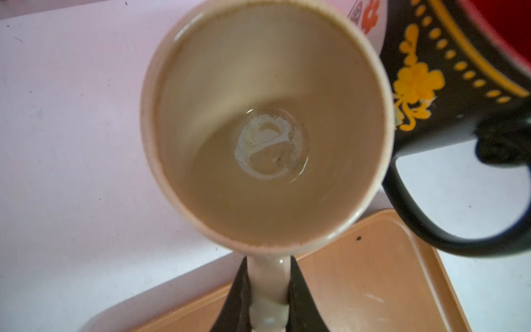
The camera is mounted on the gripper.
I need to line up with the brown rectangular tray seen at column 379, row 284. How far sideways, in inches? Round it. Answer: 4 inches to the right, more or less.
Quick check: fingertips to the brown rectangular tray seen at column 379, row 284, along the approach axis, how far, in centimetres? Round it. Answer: Something like 3 centimetres.
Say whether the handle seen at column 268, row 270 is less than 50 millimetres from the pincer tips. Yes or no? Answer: Yes
